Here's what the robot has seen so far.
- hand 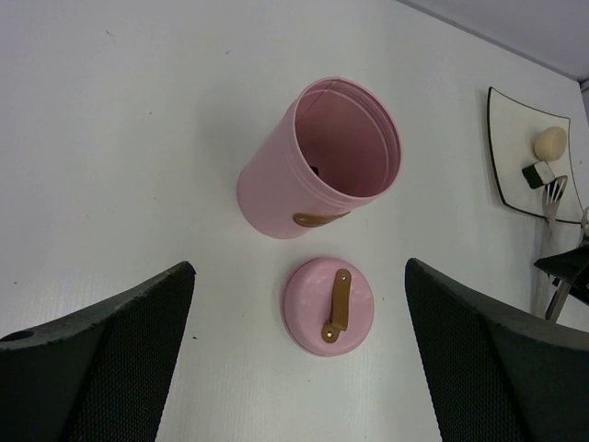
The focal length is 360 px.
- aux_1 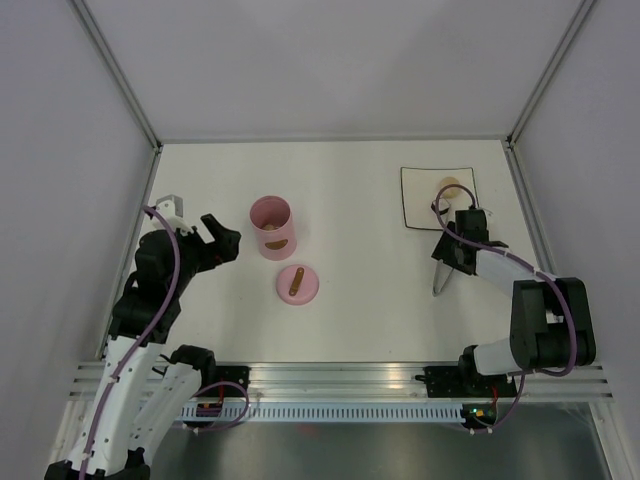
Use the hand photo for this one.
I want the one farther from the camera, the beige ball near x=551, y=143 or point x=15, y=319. The beige ball near x=551, y=143
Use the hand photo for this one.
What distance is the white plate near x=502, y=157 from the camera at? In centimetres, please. Approx. 60.7 centimetres
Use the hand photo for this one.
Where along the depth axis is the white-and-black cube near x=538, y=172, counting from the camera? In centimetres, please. Approx. 60.2 centimetres
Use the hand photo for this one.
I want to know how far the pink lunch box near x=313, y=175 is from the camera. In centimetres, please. Approx. 27.0 centimetres
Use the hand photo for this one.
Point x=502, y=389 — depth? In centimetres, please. Approx. 7.6 centimetres
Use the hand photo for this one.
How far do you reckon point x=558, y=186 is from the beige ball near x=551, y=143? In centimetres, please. Approx. 8.0 centimetres
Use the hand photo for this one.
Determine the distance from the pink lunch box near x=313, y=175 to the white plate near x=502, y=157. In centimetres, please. Approx. 47.9 centimetres
